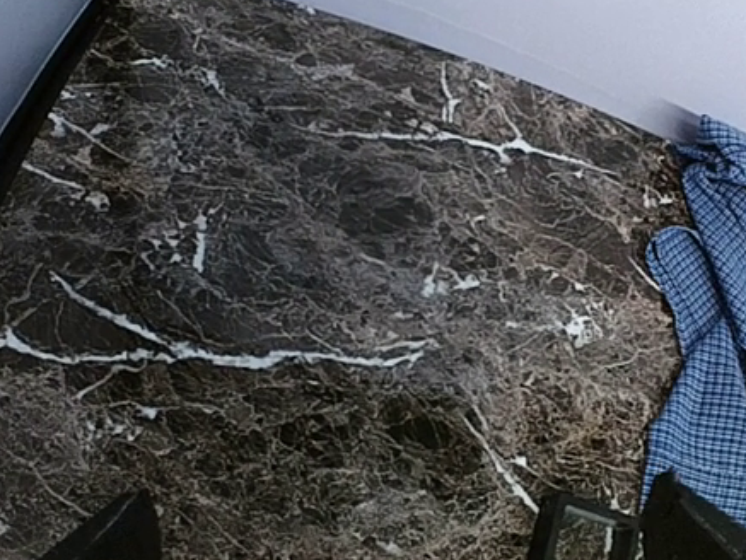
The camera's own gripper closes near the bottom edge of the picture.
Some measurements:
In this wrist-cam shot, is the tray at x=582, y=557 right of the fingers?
Yes
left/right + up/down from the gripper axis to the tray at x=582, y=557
12.6 centimeters to the right / 23.1 centimeters down
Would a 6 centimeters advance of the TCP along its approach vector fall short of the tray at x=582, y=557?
Yes
